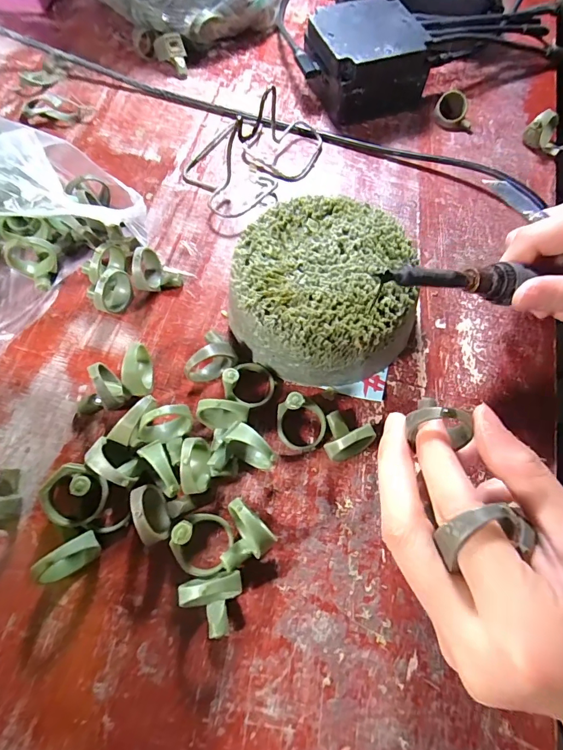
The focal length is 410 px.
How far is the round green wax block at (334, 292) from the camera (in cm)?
23.3
